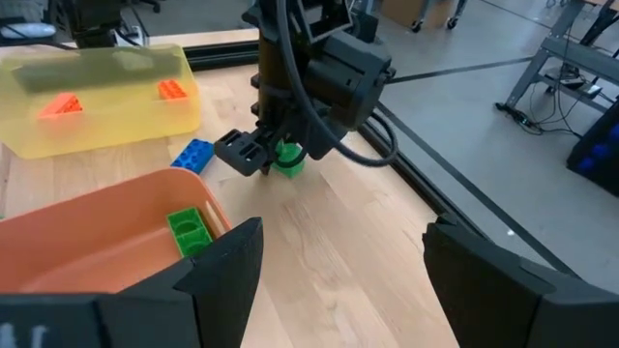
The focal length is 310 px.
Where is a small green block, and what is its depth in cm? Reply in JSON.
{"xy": [191, 237], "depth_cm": 31.3}
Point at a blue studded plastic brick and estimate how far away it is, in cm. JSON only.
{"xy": [194, 158], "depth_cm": 42.0}
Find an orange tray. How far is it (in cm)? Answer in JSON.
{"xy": [91, 243], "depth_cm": 30.7}
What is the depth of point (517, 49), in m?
3.374
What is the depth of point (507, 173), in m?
1.864
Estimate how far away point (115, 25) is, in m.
0.514
